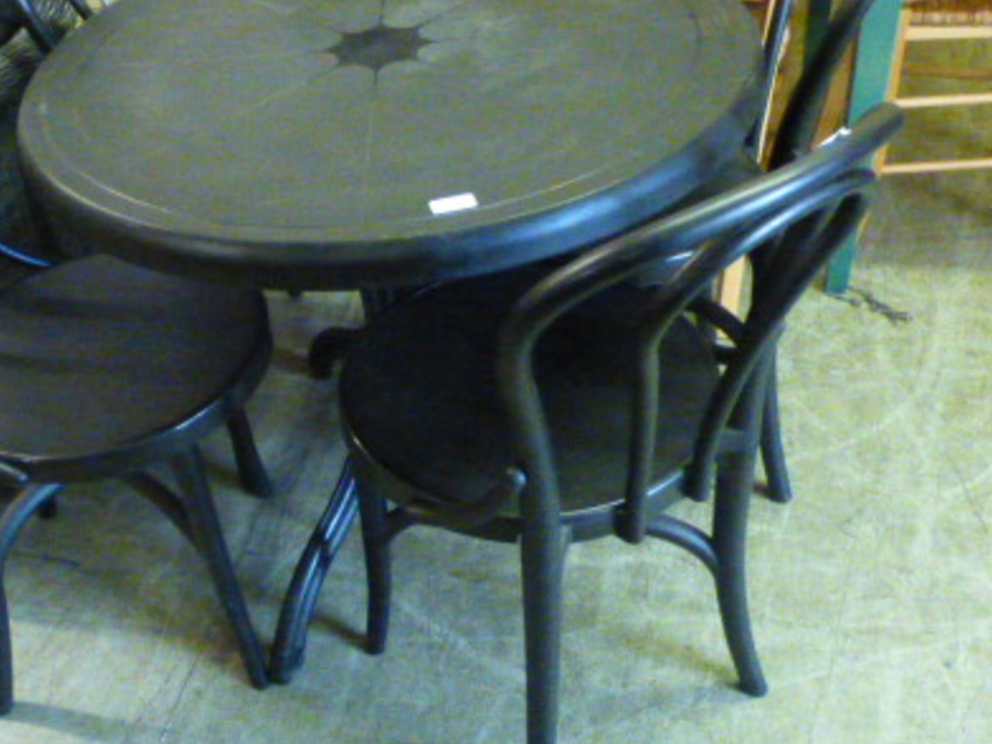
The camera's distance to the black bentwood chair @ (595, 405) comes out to 1.6 meters.
